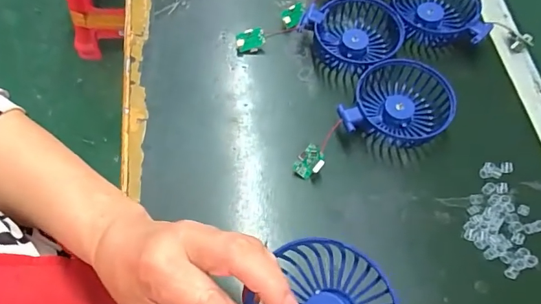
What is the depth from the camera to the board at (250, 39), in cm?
47.1
